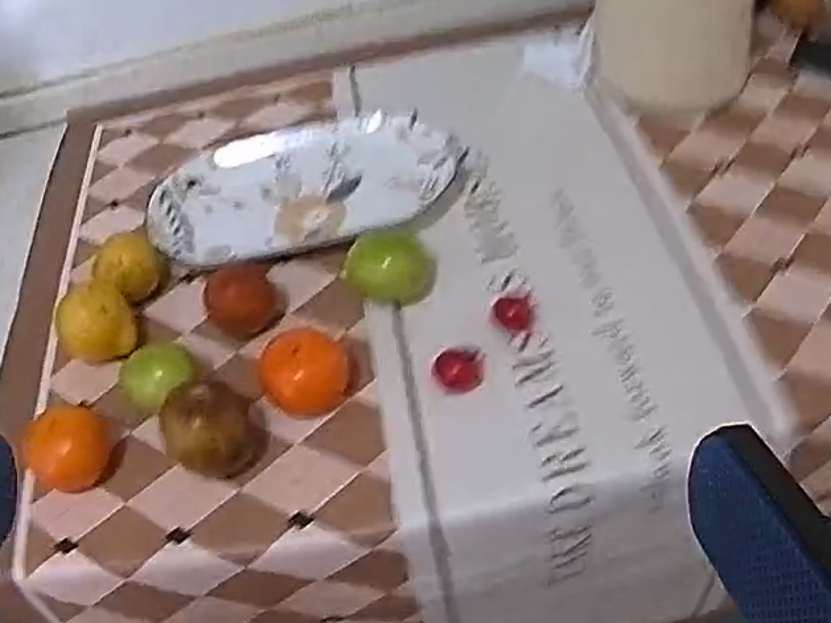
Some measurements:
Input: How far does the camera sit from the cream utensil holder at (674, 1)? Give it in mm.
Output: 657
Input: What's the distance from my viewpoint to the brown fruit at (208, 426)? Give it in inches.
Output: 20.4
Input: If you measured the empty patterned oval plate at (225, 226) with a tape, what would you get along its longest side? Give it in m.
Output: 0.295
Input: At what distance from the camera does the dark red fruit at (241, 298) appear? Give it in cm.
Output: 60.9
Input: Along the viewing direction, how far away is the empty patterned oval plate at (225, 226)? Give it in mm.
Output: 722
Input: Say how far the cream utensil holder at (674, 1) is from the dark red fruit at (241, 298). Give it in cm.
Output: 44.1
